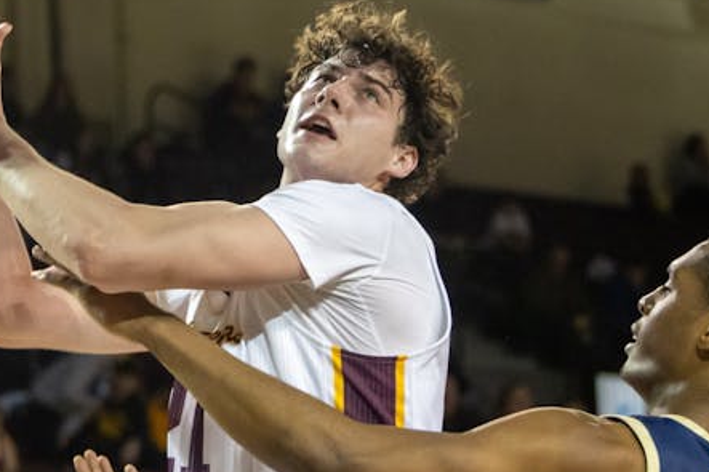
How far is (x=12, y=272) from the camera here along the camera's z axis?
355cm

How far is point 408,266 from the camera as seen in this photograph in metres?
3.28

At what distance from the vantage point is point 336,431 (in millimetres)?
2968

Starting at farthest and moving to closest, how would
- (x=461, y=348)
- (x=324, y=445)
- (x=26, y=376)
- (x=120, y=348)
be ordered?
(x=461, y=348)
(x=26, y=376)
(x=120, y=348)
(x=324, y=445)

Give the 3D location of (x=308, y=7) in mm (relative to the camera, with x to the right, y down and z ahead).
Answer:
(-344, -1693, 14640)

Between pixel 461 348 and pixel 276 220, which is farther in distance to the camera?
pixel 461 348

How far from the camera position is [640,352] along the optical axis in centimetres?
336

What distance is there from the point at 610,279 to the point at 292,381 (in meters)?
10.7

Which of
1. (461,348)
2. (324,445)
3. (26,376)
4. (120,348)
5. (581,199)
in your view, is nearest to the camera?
(324,445)

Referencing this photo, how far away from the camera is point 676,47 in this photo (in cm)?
1642

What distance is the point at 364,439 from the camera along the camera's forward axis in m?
2.98

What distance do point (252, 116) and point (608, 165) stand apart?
153 inches

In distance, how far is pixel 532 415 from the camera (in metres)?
3.06

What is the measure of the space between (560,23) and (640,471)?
13.0 meters

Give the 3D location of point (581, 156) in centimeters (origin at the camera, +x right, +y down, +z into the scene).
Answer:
(183, -64, 1590)

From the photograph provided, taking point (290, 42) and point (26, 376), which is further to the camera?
point (290, 42)

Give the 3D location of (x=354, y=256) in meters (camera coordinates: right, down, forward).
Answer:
(0.00, 0.03, 3.19)

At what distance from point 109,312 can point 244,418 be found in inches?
13.0

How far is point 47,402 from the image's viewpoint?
10.3 m

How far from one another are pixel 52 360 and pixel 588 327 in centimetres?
423

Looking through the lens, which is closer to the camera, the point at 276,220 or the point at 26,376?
the point at 276,220

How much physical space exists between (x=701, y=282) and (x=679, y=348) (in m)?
0.12

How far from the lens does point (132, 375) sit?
33.4 feet
